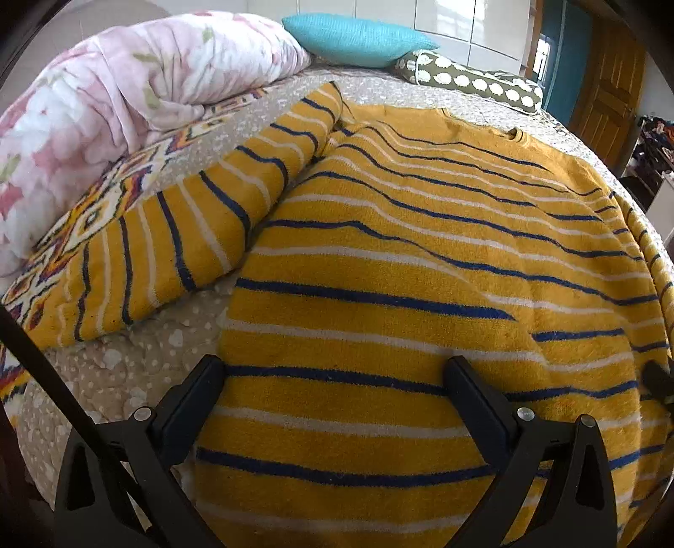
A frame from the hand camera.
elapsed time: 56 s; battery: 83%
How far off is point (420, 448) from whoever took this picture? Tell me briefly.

Depth: 79 mm.

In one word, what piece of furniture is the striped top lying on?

Bed

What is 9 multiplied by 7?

It is 63

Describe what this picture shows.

A mustard yellow top with navy and pale stripes is spread out in front of two black gripper jaws, with floral bedding and two cushions behind it.

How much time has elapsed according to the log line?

The elapsed time is 56 seconds.

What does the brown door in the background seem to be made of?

Wood

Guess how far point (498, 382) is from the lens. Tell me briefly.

Somewhere near 86 mm.

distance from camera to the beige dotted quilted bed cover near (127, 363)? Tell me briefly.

Somewhere near 100 mm.

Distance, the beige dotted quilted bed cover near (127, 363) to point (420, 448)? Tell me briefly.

Somewhere around 145 mm.

